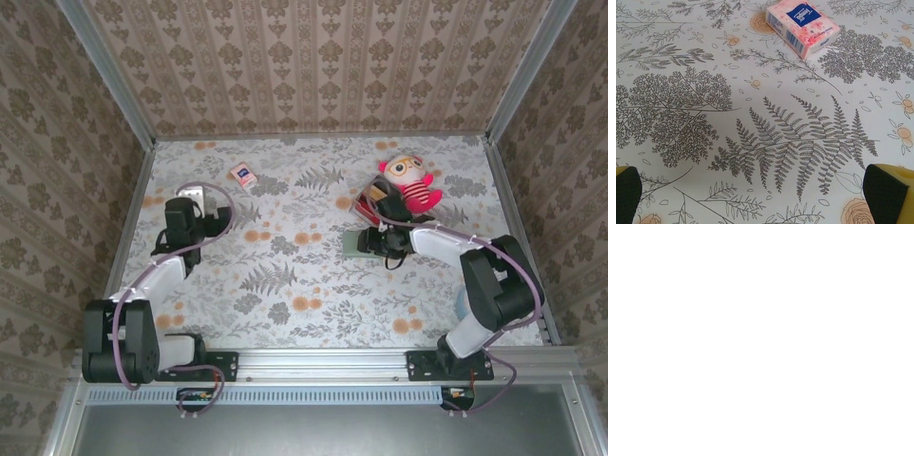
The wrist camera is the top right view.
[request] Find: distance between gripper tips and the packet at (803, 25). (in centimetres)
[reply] I'd put it at 20.7 cm.
